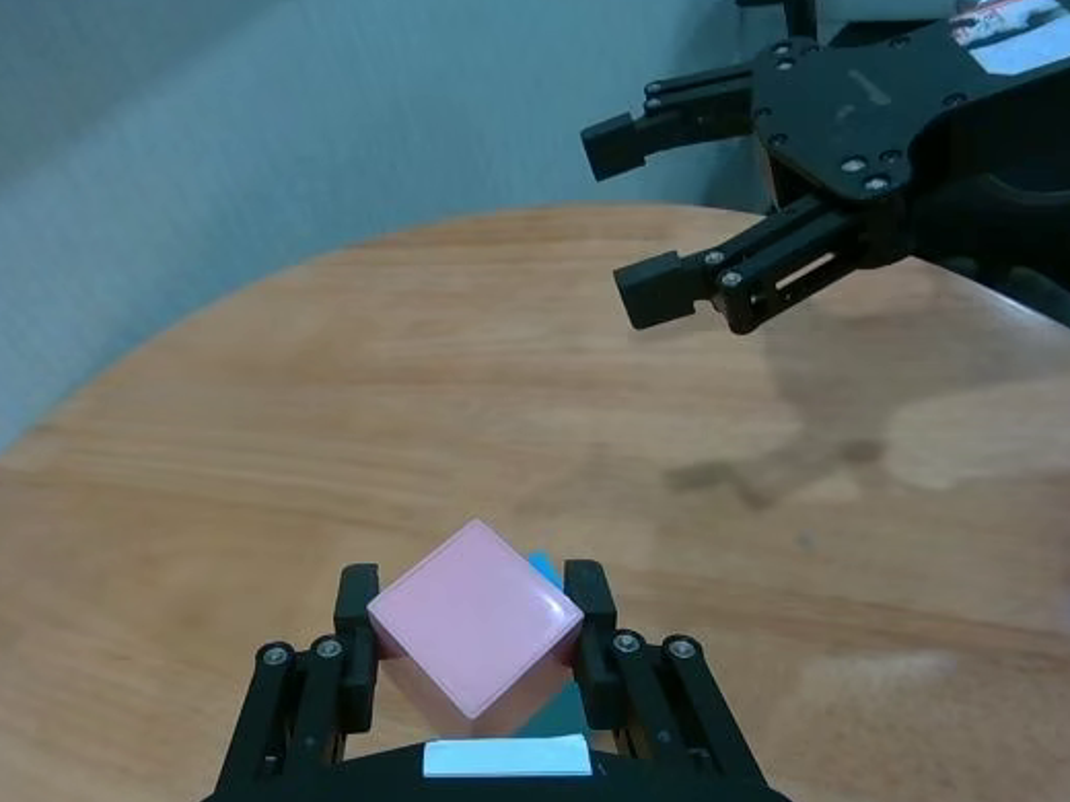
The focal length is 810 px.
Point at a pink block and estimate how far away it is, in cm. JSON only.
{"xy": [478, 632], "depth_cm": 15.1}
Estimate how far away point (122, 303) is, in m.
0.507
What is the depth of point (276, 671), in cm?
14.4
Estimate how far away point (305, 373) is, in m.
0.435
